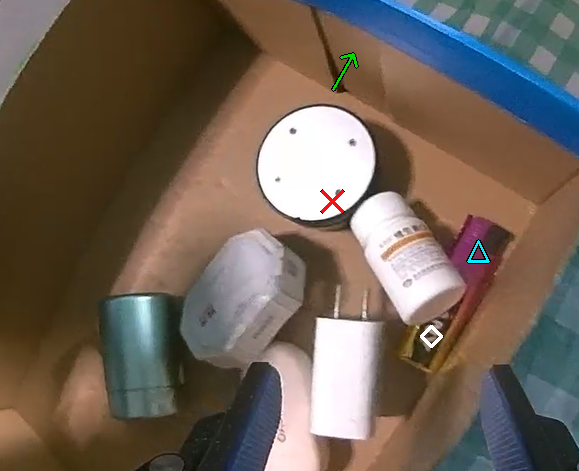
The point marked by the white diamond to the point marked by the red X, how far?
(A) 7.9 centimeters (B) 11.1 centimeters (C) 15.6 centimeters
(A)
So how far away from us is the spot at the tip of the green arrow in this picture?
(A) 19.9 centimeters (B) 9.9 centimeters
(A)
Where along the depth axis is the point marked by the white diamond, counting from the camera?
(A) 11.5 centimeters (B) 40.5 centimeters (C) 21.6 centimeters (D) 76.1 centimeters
(C)
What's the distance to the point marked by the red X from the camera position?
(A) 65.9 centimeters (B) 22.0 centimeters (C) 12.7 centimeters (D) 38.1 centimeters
(B)
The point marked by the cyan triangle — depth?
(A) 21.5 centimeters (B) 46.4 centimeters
(A)
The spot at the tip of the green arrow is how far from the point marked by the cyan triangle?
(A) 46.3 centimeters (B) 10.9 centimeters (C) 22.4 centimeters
(B)
